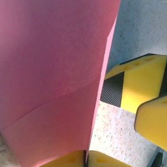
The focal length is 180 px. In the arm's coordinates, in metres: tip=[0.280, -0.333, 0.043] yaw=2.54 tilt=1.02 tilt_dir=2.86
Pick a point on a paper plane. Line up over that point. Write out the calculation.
Paper plane: pixel (37, 63)
Going straight down, the gripper lands at: (63, 152)
Error right in the picture ~ -0.010 m
Error up in the picture ~ 0.050 m
Picture right, in the arm's axes = (cos(yaw), sin(yaw)) = (cos(2.54), sin(2.54)) = (-0.824, 0.566)
Picture up, in the arm's axes = (-sin(yaw), cos(yaw)) = (-0.566, -0.824)
Move = error right * picture right + error up * picture up = -0.010 * (-0.824, 0.566) + 0.050 * (-0.566, -0.824) = (-0.020, -0.047) m
Goal = tip + move = (0.280, -0.333) + (-0.020, -0.047) = (0.260, -0.380) m
Distance to move = sqrt((-0.020)**2 + (-0.047)**2) = 0.051 m
Lined up already (within 0.02 m)? 0.051 >= 0.02, so no
